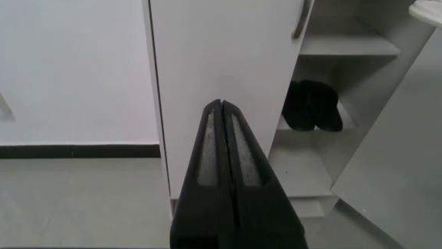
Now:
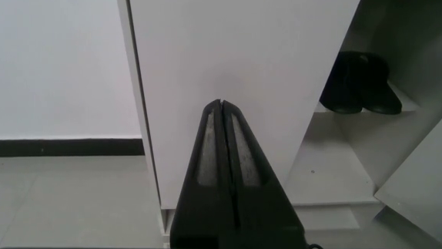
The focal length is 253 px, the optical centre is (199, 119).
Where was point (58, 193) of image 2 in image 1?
[88, 187]
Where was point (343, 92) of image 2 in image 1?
[304, 115]
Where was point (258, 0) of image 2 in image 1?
[236, 73]
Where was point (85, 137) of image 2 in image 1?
[108, 143]
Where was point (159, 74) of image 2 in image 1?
[177, 111]
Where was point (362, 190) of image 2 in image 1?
[323, 186]
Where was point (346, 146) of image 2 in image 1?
[314, 152]
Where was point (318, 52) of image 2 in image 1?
[275, 99]
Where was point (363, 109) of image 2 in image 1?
[316, 127]
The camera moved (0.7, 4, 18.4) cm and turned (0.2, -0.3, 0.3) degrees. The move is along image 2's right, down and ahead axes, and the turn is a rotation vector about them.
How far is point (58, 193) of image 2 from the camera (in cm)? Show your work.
Match in image 1: (88, 187)
Lens distortion: small
Corrected for the turn = (88, 187) rotated by (-0.2, 0.3, -0.3) degrees = (90, 188)
Disparity in x = 90 - 58 = 32 px
Pixels from centre = 90 - 199 = -109 px
Depth = (focal length · move right - pixels from centre · move ahead) / disparity = (253 · 0.7 - (-109) · 18.4) / 32 = (177.1 - (-2005.6)) / 32 = 2182.7 / 32 = 68.2 cm
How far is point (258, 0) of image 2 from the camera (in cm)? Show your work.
Match in image 1: (236, 73)
Lens distortion: small
Corrected for the turn = (236, 73) rotated by (-0.2, 0.3, -0.3) degrees = (237, 74)
Disparity in y = 74 - 0 = 74 px
Pixels from centre = 74 - 119 = -45 px
Depth = (focal length · move down - pixels from centre · move ahead) / disparity = (253 · 4 - (-45) · 18.4) / 74 = (1012 - (-828)) / 74 = 1840 / 74 = 24.9 cm
